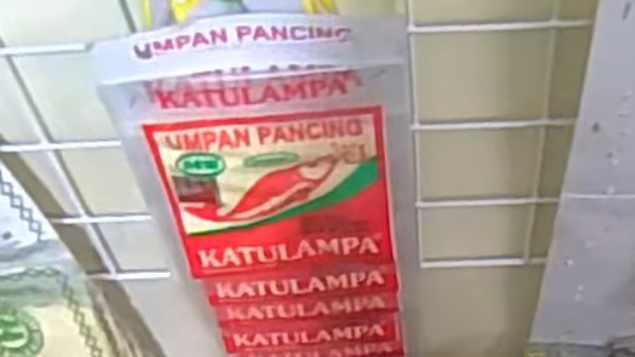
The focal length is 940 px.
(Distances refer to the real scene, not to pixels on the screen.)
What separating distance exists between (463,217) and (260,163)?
0.142 metres

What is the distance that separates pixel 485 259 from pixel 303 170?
15.7 centimetres

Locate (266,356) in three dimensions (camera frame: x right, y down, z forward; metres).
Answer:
(-0.030, 0.105, 0.551)

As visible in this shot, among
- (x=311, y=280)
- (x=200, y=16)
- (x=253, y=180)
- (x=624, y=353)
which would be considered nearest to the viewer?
(x=200, y=16)

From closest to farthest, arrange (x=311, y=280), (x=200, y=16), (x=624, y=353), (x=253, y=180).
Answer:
1. (x=200, y=16)
2. (x=253, y=180)
3. (x=311, y=280)
4. (x=624, y=353)

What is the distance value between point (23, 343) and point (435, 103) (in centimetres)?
26.0

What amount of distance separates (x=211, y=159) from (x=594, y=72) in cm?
16.3

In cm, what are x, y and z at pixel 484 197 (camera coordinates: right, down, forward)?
(8.7, 1.0, 48.6)

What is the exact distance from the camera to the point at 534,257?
0.506 m

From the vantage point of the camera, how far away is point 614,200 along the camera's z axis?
1.450ft

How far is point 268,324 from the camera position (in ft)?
1.693

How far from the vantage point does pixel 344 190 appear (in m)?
0.423

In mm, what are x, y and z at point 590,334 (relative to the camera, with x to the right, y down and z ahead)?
(168, 96, 563)

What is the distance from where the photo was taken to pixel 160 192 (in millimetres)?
424

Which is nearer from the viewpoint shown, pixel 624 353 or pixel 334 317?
pixel 334 317

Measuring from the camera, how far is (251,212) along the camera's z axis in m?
0.430

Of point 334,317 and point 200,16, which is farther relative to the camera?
point 334,317

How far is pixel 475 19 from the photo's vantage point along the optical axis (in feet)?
1.278

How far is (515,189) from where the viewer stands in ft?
1.570

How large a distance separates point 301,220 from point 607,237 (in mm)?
158

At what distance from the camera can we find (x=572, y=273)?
0.496 metres

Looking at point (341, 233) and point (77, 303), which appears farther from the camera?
point (77, 303)

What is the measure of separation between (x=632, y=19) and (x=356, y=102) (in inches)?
4.43
